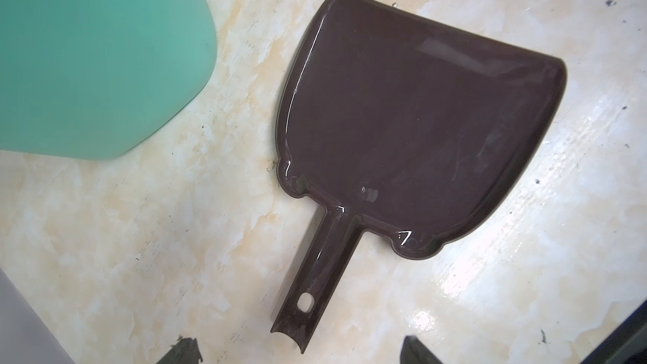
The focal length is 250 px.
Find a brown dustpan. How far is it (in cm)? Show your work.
Position in the image: (417, 126)
Endpoints: (276, 156), (483, 221)
Size in pixels = √((483 − 276)² + (221 − 156)²) = 217 px
Actual size ≈ 14.7 cm
Distance from the camera = focal length × actual size / size in pixels = 250 × 14.7 / 217 = 16.9 cm
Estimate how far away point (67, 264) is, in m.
0.271
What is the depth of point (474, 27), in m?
0.169
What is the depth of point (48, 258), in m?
0.278
